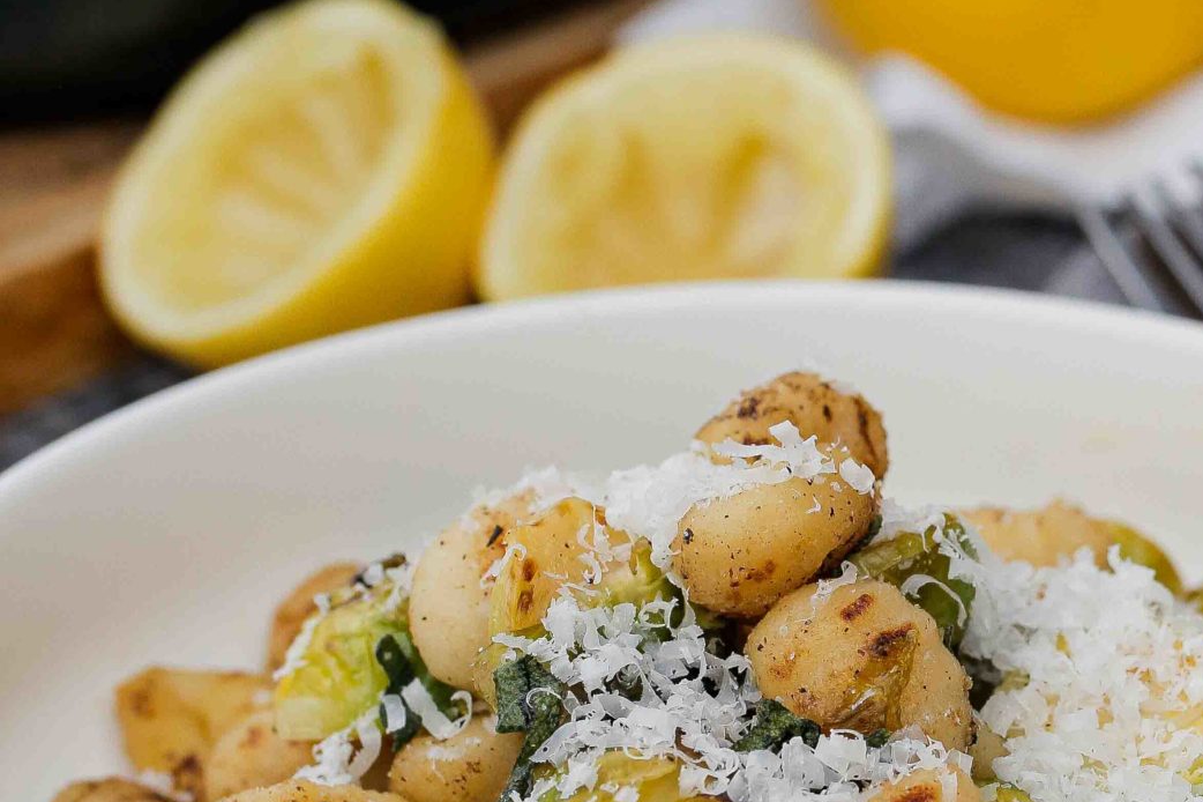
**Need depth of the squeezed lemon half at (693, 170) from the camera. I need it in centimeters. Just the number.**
73.5

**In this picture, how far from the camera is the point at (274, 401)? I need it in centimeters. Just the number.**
61.9

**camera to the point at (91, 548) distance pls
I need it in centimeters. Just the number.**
60.8

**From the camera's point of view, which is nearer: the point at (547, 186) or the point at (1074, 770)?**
point at (1074, 770)

